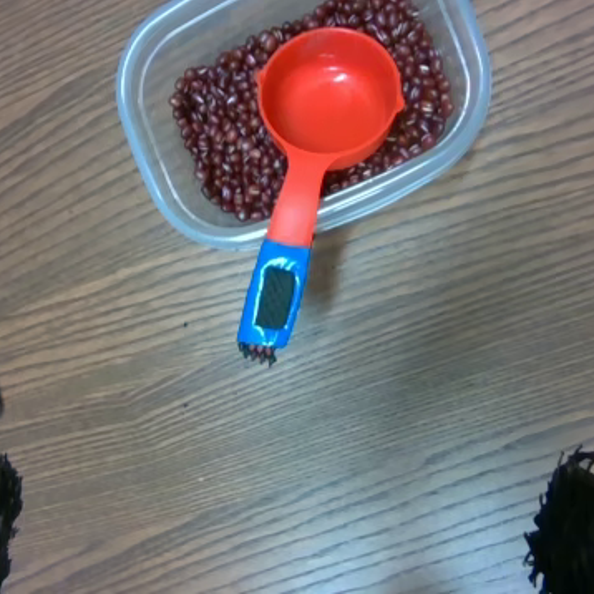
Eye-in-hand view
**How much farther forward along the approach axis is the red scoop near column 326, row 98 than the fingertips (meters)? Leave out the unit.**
0.213

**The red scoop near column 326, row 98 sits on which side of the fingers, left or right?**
right

